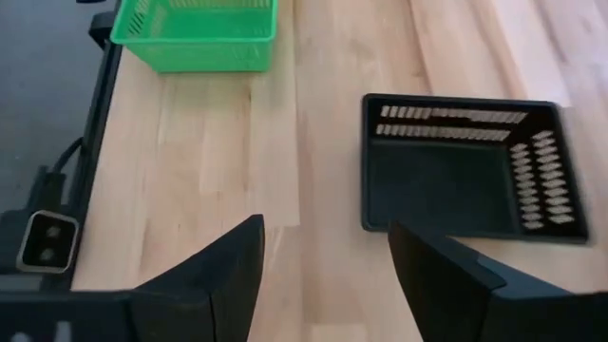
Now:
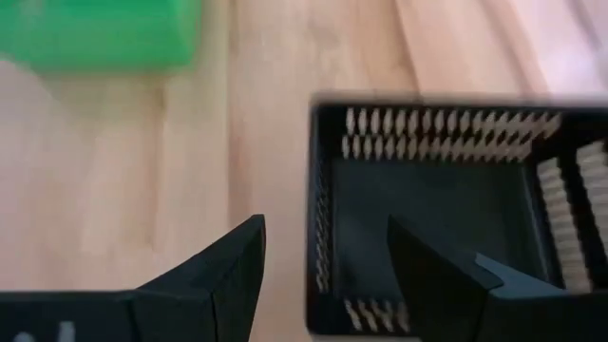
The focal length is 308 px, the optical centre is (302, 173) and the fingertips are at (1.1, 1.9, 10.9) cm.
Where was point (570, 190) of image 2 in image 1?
[531, 163]
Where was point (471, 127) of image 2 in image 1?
[466, 117]
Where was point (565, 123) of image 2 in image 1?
[529, 116]
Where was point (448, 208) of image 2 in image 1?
[450, 172]
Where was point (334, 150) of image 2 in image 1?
[373, 131]
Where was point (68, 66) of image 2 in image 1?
[183, 68]
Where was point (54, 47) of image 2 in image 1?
[171, 58]
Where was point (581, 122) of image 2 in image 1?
[539, 115]
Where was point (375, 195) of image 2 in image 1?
[400, 162]
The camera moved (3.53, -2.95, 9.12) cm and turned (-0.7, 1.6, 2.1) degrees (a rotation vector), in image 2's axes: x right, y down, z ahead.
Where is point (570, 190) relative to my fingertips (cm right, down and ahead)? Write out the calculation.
Same point in image 1: (531, 163)
Lens distortion: small
Without the rotation = (531, 163) rotated by (0.7, -1.6, -2.1) degrees = (517, 151)
Disparity in x = 517 - 570 = -53 px
Pixels from centre = 517 - 302 = 215 px
Depth = (focal length * move right - pixels from centre * move ahead) / disparity = (308 * 3.53 - 215 * 9.12) / (-53) = (1087.24 - 1960.8) / (-53) = -873.56 / (-53) = 16.5 cm
Right of the camera ≈ 14.6 cm
Down from the camera ≈ 0.9 cm
From the fingertips = (right, down, depth) - fingertips = (14.6, 0.9, 16.5) - (1.1, 1.9, 10.9) = (13.5, -1.0, 5.6) cm
If I closed now, would that point be between the fingertips? no
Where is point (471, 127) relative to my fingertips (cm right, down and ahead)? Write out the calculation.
Same point in image 1: (466, 117)
Lens distortion: small
Without the rotation = (466, 117) rotated by (0.7, -1.6, -2.1) degrees = (453, 108)
Disparity in y = 108 - 127 = -19 px
Pixels from centre = 108 - 173 = -65 px
Depth = (focal length * move down - pixels from centre * move ahead) / disparity = (308 * (-2.95) - (-65) * 9.12) / (-19) = (-908.6 - (-592.8)) / (-19) = -315.8 / (-19) = 16.6 cm
Right of the camera = (x - centre x) * depth / focal length = (471 - 302) * 16.6 / 308 = 9.1 cm
Down from the camera = (y - centre y) * depth / focal length = (127 - 173) * 16.6 / 308 = -2.5 cm
From the fingertips = (right, down, depth) - fingertips = (9.1, -2.5, 16.6) - (1.1, 1.9, 10.9) = (8.0, -4.4, 5.7) cm
If I closed now, would that point be between the fingertips? no
